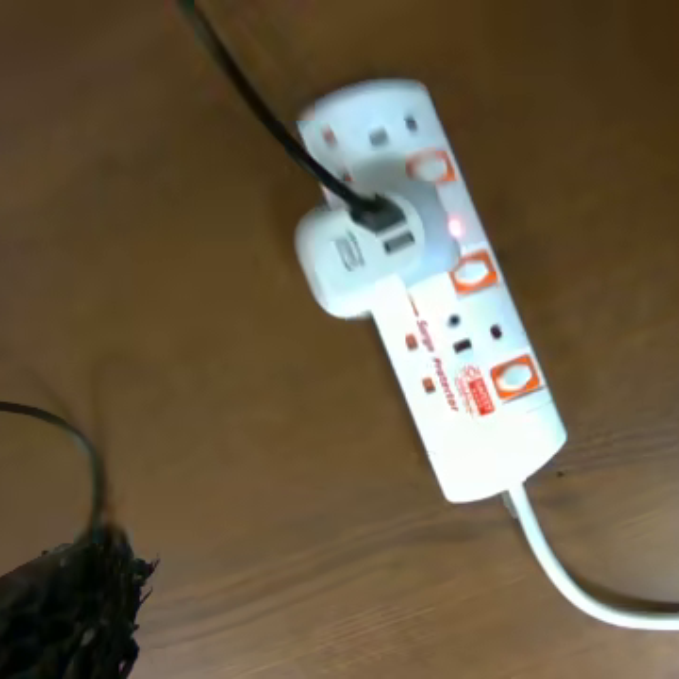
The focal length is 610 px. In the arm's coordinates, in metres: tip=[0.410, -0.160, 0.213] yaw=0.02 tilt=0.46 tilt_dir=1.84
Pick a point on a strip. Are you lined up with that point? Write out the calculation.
Strip: pixel (464, 378)
Spot straight below the gripper: (482, 417)
Error right in the image ≈ -0.009 m
Error up in the image ≈ 0.018 m
Image right, in the arm's axes = (cos(yaw), sin(yaw)) = (cos(0.02), sin(0.02)) = (1.000, 0.020)
Image up, in the arm's axes = (-sin(yaw), cos(yaw)) = (-0.020, 1.000)
Move = error right · image right + error up · image up = -0.009 · (1.000, 0.020) + 0.018 · (-0.020, 1.000) = (-0.009, 0.018) m
Goal = tip + move = (0.410, -0.160) + (-0.009, 0.018) = (0.401, -0.142) m
Length of the move = √((-0.009)² + 0.018²) = 0.02012 m
Lined up (within 0.02 m)? 0.02012 ≥ 0.02, so no
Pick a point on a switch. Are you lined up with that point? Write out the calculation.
Switch: pixel (474, 272)
Spot straight below the gripper: (482, 417)
Error right in the image ≈ -0.004 m
Error up in the image ≈ 0.069 m
Image right, in the arm's axes = (cos(yaw), sin(yaw)) = (cos(0.02), sin(0.02)) = (1.000, 0.020)
Image up, in the arm's axes = (-sin(yaw), cos(yaw)) = (-0.020, 1.000)
Move = error right · image right + error up · image up = -0.004 · (1.000, 0.020) + 0.069 · (-0.020, 1.000) = (-0.005, 0.069) m
Goal = tip + move = (0.410, -0.160) + (-0.005, 0.069) = (0.405, -0.091) m
Length of the move = √((-0.005)² + 0.069²) = 0.069 m
Lined up (within 0.02 m)? 0.069 ≥ 0.02, so no
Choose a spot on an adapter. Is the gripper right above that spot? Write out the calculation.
Adapter: pixel (346, 259)
Spot straight below the gripper: (482, 417)
Error right in the image ≈ -0.058 m
Error up in the image ≈ 0.071 m
Image right, in the arm's axes = (cos(yaw), sin(yaw)) = (cos(0.02), sin(0.02)) = (1.000, 0.020)
Image up, in the arm's axes = (-sin(yaw), cos(yaw)) = (-0.020, 1.000)
Move = error right · image right + error up · image up = -0.058 · (1.000, 0.020) + 0.071 · (-0.020, 1.000) = (-0.059, 0.070) m
Goal = tip + move = (0.410, -0.160) + (-0.059, 0.070) = (0.351, -0.090) m
Length of the move = √((-0.059)² + 0.070²) = 0.092 m
Lined up (within 0.02 m)? 0.092 ≥ 0.02, so no
